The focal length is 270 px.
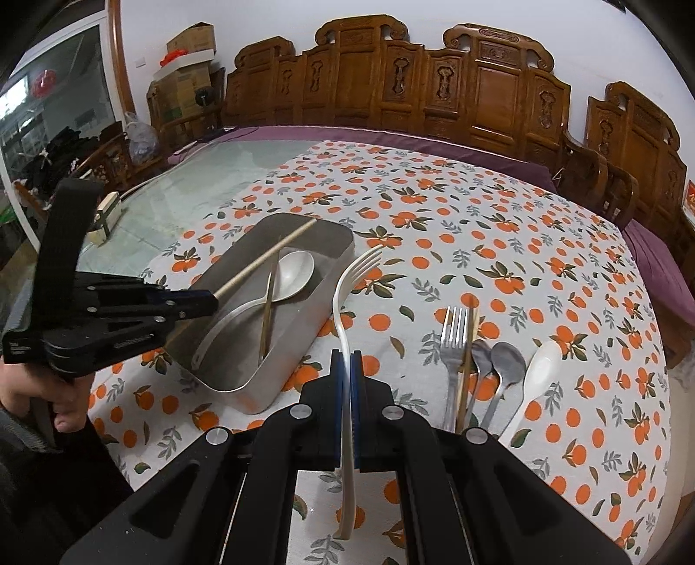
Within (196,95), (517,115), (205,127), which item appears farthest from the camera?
(205,127)

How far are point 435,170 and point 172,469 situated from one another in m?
0.61

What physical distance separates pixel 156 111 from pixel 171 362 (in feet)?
6.79

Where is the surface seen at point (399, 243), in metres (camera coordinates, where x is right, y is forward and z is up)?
(0.071, 0.345, 0.066)

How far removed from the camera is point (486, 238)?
34.7 cm

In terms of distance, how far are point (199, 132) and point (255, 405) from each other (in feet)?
6.43

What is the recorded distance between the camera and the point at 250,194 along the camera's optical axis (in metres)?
0.47

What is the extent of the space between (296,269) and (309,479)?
0.20 m

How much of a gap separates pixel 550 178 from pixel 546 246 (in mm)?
766

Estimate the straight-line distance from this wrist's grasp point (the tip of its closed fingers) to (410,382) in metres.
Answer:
0.11

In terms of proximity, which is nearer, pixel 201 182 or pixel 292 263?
pixel 292 263

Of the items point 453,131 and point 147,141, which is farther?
point 147,141

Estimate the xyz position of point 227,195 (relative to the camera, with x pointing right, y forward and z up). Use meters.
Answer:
(-0.249, 0.497, 0.206)

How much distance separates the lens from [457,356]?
231mm

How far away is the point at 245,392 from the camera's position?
0.571 ft

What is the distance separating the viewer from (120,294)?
0.15 m

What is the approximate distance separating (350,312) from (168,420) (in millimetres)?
217

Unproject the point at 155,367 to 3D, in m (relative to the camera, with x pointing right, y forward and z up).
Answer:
(-0.209, 0.232, -0.082)

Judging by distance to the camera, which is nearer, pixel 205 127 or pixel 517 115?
pixel 517 115

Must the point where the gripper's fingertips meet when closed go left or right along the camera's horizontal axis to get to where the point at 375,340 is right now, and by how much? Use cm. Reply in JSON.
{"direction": "right", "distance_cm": 2.6}

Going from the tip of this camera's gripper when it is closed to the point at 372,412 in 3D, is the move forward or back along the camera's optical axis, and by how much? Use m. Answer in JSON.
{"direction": "back", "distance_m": 0.048}

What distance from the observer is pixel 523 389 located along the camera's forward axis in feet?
0.65

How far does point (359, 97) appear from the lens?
1.10m

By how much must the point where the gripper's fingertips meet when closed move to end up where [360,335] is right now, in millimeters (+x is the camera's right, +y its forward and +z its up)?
(13, 125, -3)

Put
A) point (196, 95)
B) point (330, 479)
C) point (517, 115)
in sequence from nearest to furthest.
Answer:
point (330, 479)
point (517, 115)
point (196, 95)

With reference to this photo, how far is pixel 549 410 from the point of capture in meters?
0.18

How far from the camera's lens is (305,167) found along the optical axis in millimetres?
543
